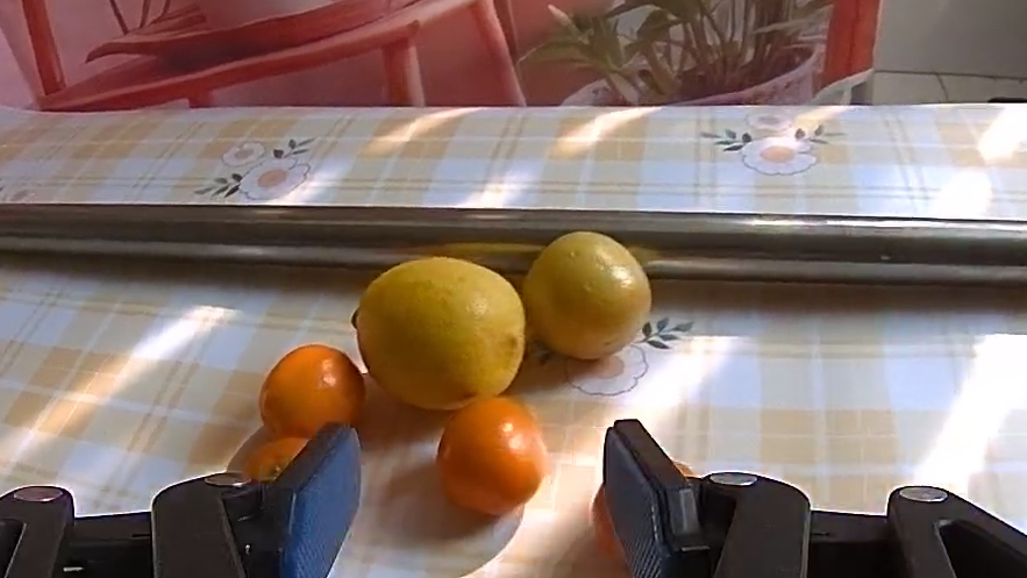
If the photo were read like a map with north at the top, which of the large lemon at <442, 333> or the small orange at <492, 452> would be further south? Return JSON.
=> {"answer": "the small orange"}
Sweeping your gaze up the frame from its lower edge, which would you notice first, the smaller lemon at <589, 295> or the small orange at <492, 452>? Return JSON.
=> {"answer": "the small orange"}
